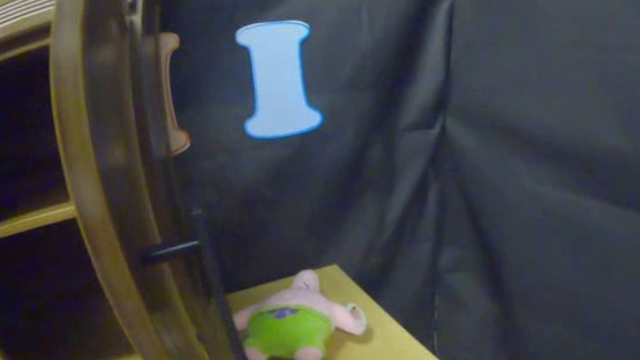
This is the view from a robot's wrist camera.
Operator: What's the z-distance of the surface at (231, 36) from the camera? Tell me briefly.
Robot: Close to 819 mm.
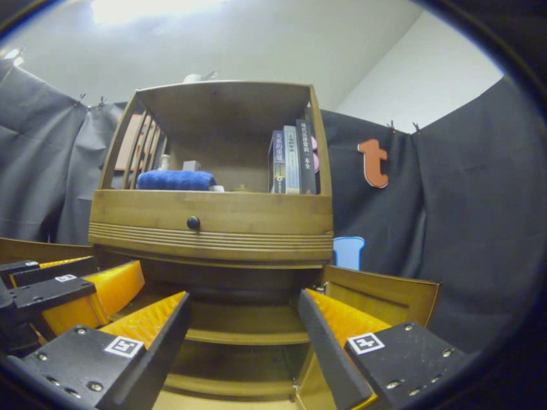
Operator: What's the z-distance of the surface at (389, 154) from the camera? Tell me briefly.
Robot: Close to 1159 mm.
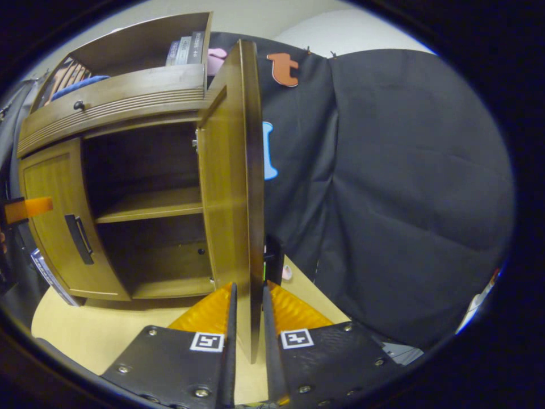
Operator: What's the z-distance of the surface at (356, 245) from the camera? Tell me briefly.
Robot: Close to 912 mm.
